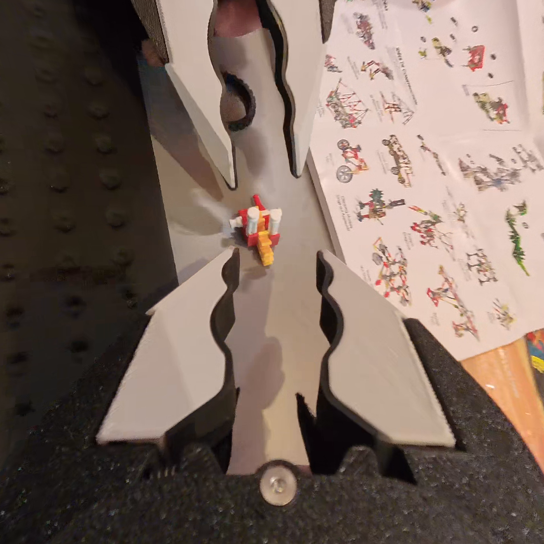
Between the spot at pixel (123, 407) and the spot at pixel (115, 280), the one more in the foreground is the spot at pixel (123, 407).
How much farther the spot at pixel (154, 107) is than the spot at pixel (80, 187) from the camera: 48mm.
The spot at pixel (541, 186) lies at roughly 309mm from the camera.
